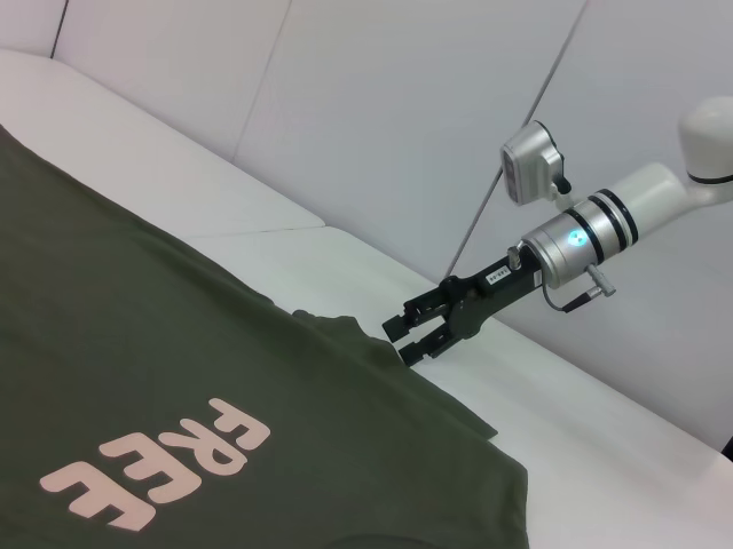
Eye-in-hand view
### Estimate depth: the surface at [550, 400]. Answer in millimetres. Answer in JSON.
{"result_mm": 729}

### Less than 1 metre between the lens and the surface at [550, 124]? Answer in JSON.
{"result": true}

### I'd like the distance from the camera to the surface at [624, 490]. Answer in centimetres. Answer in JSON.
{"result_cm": 61.3}

